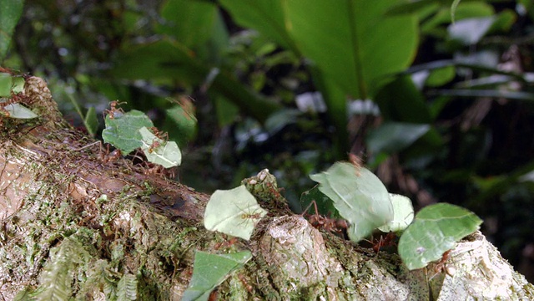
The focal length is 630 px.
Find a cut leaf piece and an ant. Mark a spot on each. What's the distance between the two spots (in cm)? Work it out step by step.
Cut leaf piece: at (356, 197), depth ≈ 13.4 cm
Ant: at (326, 221), depth ≈ 14.6 cm
Gap across the image ≈ 0.8 cm
Depth gap = 14.6 - 13.4 = 1.2 cm
Straight-line distance = √(gap across the image² + depth gap²) = √(0.8² + 1.2²) = 1.4 cm
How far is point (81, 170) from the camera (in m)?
0.145
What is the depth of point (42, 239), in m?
0.137
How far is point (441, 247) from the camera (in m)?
0.128
